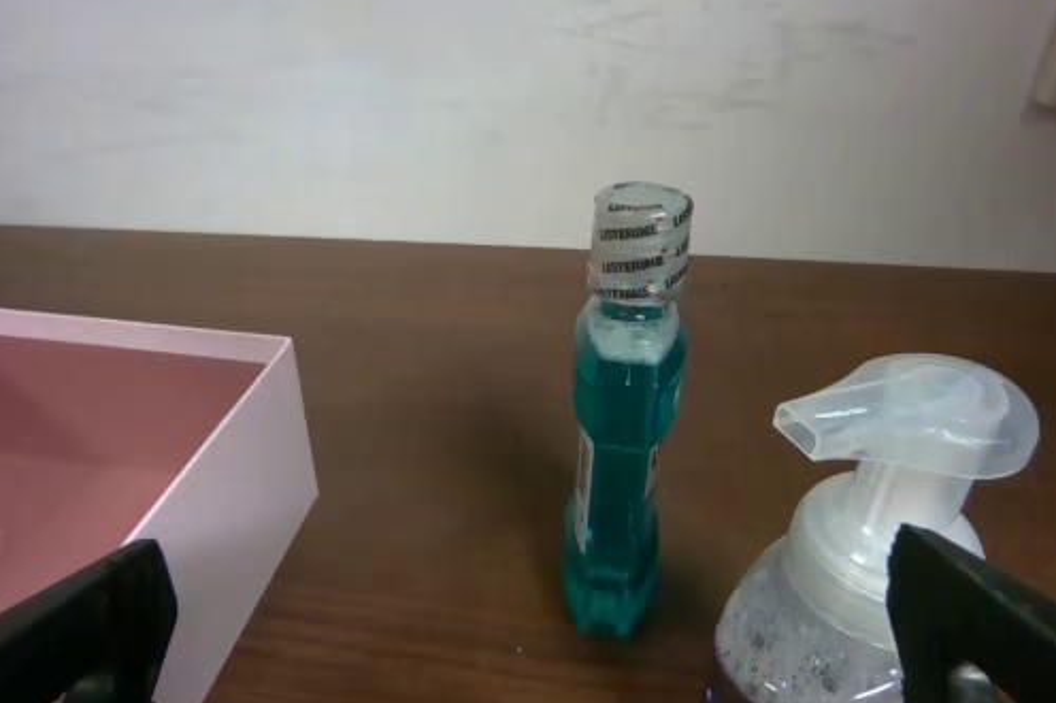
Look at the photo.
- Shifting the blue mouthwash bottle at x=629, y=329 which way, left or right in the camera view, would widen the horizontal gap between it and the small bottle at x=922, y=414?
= left
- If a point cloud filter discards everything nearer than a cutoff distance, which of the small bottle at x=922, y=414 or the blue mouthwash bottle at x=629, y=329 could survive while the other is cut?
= the blue mouthwash bottle
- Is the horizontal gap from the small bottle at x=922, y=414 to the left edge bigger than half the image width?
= yes
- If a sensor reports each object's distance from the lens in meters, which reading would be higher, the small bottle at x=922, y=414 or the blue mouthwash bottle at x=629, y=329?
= the blue mouthwash bottle
